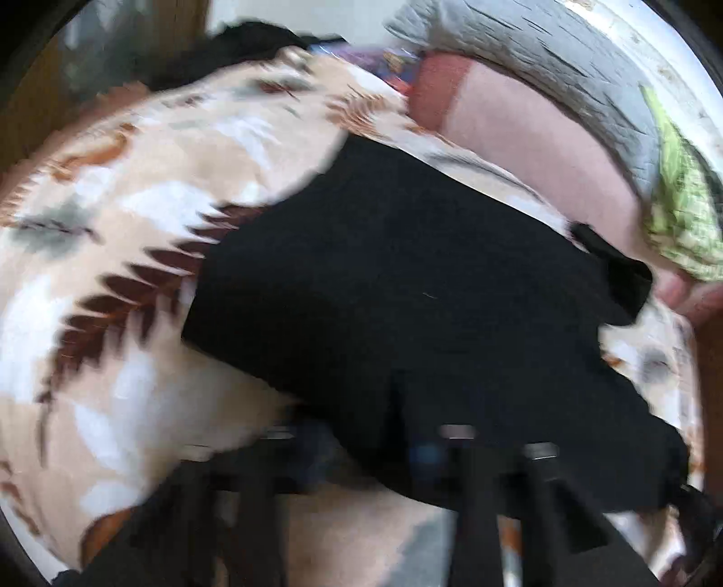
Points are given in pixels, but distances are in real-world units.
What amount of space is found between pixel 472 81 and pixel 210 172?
0.450 metres

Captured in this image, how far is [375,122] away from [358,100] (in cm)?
4.4

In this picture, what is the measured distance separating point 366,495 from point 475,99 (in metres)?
0.542

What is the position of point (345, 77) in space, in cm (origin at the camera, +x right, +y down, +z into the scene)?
(-3.6, -39.3, 35.0)

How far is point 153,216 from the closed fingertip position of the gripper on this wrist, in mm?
171

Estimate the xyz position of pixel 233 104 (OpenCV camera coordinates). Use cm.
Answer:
(-18.9, -29.0, 28.2)

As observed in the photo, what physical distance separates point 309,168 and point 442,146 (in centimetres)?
24.6

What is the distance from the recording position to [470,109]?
0.362 m

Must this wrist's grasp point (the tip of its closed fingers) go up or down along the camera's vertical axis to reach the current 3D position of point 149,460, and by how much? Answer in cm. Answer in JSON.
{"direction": "down", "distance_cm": 4.2}

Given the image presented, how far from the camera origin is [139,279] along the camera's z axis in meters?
0.128

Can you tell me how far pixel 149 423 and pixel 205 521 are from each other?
0.313 feet

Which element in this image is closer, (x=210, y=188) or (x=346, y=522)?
(x=346, y=522)

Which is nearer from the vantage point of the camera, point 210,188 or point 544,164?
point 210,188

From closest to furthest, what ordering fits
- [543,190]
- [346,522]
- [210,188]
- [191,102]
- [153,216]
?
[346,522] → [153,216] → [210,188] → [191,102] → [543,190]

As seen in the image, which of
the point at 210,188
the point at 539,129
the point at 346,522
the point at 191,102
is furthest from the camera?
the point at 539,129

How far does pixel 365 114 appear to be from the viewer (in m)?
0.337

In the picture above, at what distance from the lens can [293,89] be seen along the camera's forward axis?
0.329 m

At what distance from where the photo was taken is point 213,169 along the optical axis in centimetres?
17.1

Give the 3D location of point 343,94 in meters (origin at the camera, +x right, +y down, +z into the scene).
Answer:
(-0.034, -0.329, 0.332)

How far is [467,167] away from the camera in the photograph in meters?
0.340

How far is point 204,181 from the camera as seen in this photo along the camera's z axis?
166 millimetres

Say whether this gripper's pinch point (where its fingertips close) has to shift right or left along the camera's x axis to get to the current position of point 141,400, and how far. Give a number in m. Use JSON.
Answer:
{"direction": "left", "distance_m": 0.120}

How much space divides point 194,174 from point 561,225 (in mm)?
508

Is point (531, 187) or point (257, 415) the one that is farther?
point (531, 187)

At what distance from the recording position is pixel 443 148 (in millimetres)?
354

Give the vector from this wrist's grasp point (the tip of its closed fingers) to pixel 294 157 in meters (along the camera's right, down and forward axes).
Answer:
(-0.067, -0.177, 0.097)

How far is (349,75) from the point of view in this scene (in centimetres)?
35.2
